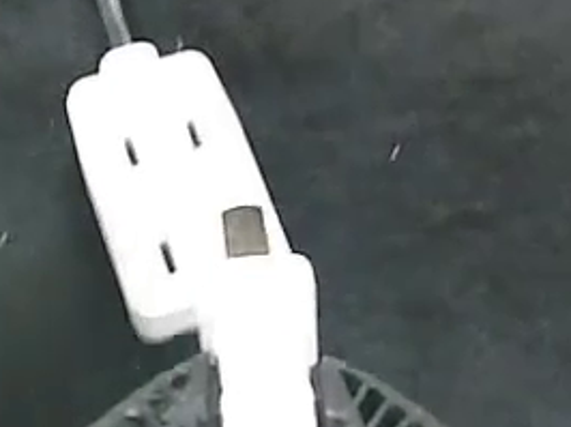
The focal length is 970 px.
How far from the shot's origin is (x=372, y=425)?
0.114 meters

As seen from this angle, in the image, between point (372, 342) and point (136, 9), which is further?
point (136, 9)

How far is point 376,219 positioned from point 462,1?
5.6cm

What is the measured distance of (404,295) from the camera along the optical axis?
19.2 cm

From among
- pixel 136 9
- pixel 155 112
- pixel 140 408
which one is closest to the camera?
pixel 140 408

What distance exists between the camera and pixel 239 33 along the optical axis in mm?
210

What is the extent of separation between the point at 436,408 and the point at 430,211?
0.040 meters

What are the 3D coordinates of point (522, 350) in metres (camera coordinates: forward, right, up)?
(0.189, 0.047, -0.027)

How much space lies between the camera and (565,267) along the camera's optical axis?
195mm

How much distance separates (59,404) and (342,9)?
0.333 feet

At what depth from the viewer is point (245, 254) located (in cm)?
13.4

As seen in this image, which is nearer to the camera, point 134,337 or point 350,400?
point 350,400

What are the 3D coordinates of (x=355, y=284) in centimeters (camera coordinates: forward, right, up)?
(19.2, 1.4, -1.4)

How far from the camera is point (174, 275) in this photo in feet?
0.523

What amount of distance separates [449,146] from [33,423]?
0.099m

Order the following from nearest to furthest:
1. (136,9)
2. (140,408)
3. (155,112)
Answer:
(140,408) → (155,112) → (136,9)

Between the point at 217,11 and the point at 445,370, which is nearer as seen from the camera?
the point at 445,370

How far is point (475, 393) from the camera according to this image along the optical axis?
0.185m

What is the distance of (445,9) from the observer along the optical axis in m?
0.215

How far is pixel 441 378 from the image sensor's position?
18.6 centimetres

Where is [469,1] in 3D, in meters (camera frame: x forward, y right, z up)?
(0.216, 0.041, 0.047)

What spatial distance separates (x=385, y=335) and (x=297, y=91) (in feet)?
0.182

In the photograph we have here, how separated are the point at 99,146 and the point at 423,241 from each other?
0.221 ft
